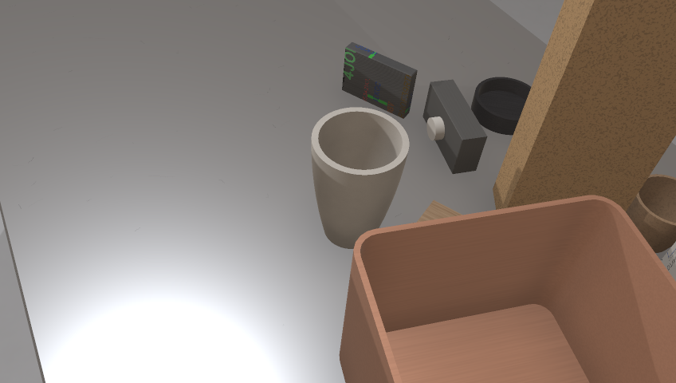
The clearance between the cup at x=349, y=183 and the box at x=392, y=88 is 4.6 in.
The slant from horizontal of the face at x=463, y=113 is 0°.
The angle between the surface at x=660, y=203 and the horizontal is 79°.
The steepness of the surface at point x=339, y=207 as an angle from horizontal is 84°.
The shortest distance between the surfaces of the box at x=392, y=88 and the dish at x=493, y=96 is 2.5 in.
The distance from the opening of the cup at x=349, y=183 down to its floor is 3.8 in.
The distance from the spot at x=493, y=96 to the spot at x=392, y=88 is 4.6 in.
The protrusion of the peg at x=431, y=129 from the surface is 0.4 in.
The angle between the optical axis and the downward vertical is 42°.
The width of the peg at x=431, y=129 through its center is 0.8 in.
